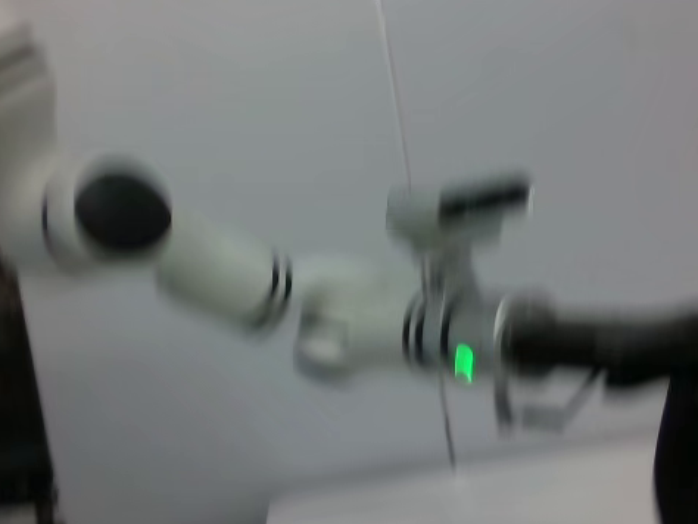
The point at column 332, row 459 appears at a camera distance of 924 mm.
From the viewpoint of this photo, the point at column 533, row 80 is 888 mm away.
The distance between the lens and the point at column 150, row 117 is 880 mm.
